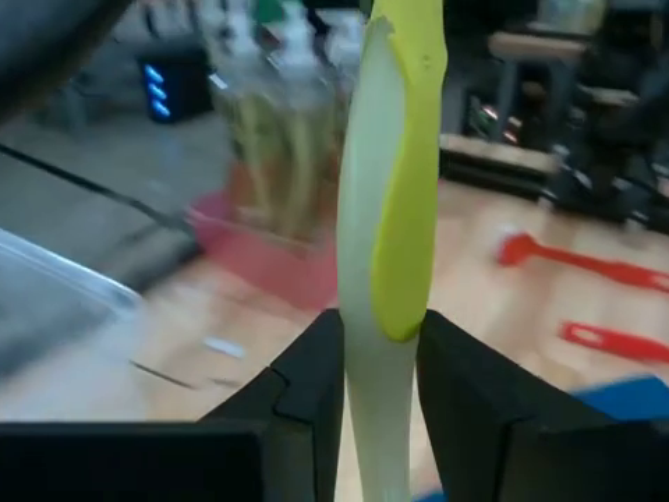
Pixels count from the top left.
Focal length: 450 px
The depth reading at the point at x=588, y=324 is 42.3 cm.
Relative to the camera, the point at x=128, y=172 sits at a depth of 280.1 cm.
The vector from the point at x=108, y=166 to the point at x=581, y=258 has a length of 297.9 cm.
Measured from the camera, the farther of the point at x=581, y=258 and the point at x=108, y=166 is the point at x=108, y=166.
